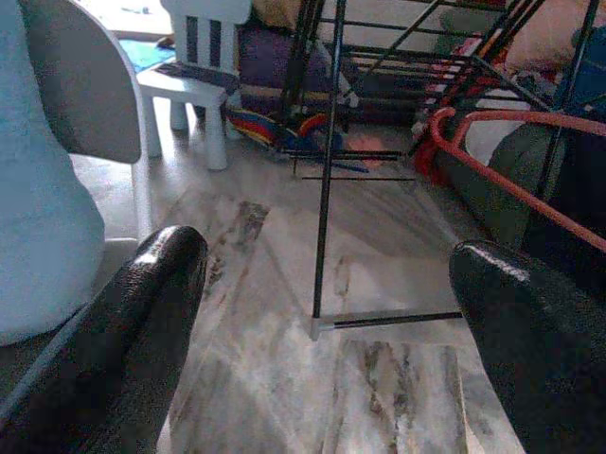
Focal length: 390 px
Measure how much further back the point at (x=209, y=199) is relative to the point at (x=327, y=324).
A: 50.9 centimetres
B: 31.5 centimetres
B

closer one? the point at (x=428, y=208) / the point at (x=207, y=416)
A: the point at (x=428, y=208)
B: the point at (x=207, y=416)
B

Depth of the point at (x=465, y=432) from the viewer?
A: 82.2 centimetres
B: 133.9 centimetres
A

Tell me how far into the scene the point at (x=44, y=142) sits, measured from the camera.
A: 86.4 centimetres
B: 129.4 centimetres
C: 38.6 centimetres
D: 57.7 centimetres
C

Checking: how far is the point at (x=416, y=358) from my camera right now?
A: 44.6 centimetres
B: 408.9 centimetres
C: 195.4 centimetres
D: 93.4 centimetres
D

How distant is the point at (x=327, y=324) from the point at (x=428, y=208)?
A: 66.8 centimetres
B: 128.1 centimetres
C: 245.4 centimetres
A

